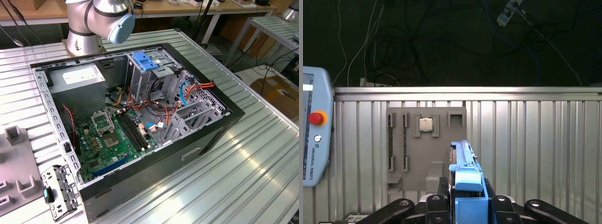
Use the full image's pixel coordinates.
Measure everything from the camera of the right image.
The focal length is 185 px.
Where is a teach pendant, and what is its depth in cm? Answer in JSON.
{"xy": [312, 140], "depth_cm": 44.8}
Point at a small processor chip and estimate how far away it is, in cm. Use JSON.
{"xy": [426, 124], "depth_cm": 46.4}
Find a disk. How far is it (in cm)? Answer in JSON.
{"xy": [464, 175], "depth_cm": 13.0}
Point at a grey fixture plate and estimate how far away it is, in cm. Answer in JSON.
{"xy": [425, 145], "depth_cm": 47.6}
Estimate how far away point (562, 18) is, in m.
1.326
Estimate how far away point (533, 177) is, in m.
0.491
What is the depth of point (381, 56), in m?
1.316
